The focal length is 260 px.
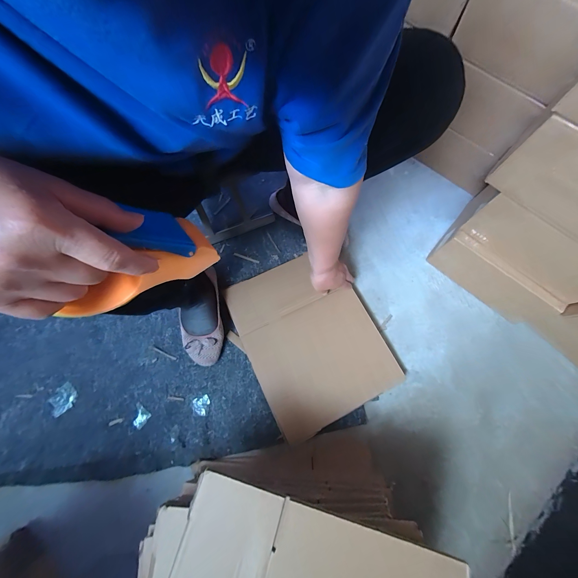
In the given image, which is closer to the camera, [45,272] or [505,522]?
[45,272]

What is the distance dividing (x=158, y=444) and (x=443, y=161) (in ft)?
3.31

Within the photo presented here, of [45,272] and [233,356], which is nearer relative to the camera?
[45,272]

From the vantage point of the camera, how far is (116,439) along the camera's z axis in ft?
1.84

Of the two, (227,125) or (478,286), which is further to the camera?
(478,286)

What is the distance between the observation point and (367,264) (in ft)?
2.28

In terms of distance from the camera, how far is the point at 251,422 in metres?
0.57

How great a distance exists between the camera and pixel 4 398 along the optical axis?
0.58 metres

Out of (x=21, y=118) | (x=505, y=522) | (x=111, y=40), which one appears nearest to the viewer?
(x=111, y=40)

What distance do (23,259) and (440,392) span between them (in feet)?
2.36

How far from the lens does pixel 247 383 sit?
1.942 feet

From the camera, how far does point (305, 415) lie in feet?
1.79

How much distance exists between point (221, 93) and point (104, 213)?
0.13 metres

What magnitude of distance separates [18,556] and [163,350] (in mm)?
427

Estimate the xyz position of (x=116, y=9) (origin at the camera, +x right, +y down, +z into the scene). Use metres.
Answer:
(-0.090, -0.145, 0.135)

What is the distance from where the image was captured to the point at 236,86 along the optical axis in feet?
0.66

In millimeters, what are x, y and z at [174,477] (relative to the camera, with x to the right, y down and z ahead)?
(-247, 407, 559)

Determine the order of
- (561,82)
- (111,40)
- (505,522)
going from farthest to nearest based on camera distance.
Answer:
1. (505,522)
2. (561,82)
3. (111,40)

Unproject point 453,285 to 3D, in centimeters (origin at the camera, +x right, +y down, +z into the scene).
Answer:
(42.0, -0.8, 66.2)

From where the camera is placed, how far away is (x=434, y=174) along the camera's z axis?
76.1 centimetres

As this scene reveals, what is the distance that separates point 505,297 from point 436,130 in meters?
0.44

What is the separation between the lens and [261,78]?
20.0cm

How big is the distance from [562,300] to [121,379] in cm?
94.7
